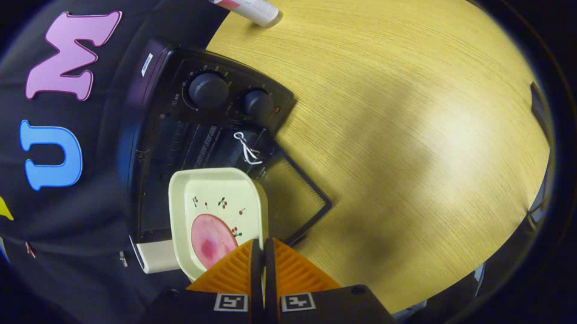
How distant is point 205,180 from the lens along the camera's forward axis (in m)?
0.200

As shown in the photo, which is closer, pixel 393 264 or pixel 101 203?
pixel 393 264

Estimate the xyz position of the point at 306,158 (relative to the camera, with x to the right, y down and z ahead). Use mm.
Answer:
(25, -5, 269)

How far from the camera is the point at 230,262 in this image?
4.13 inches

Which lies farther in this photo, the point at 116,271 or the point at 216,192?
the point at 116,271

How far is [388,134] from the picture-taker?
0.676ft

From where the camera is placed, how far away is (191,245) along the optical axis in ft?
0.691

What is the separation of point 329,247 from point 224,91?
253mm

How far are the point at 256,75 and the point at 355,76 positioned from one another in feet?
0.418

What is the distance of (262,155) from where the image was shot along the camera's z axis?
0.871 ft

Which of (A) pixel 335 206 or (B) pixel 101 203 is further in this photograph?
(B) pixel 101 203

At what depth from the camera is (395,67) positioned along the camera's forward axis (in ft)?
0.621

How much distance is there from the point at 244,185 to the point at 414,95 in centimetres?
21.4

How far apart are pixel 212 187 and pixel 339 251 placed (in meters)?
0.191

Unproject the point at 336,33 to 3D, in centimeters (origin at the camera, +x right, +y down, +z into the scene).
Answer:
(7.9, -21.6, 22.7)

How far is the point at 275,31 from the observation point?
29.6cm

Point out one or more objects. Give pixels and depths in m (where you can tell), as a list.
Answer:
- black toaster oven (207, 118): 0.184 m
- pale square plate (213, 202): 0.192 m
- plastic bottle (241, 0)

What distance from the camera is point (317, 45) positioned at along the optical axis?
9.78 inches
